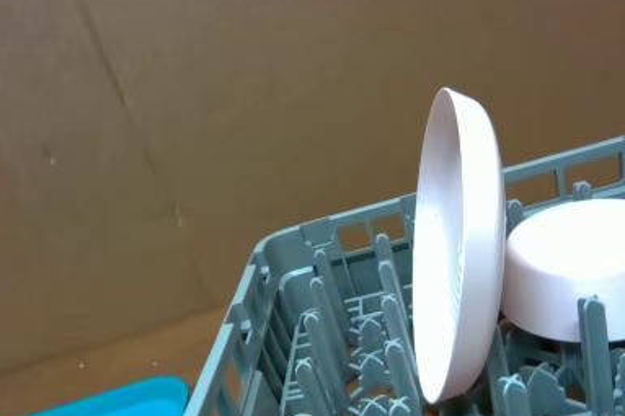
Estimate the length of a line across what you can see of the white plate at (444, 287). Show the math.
Physical size ≈ 15.2 cm
Edges: (452, 394), (465, 96)
Size in the image = √((465 − 452)² + (394 − 96)²) = 298 px
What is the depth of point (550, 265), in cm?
31.7
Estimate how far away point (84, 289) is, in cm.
63.6
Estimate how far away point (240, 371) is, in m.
0.359
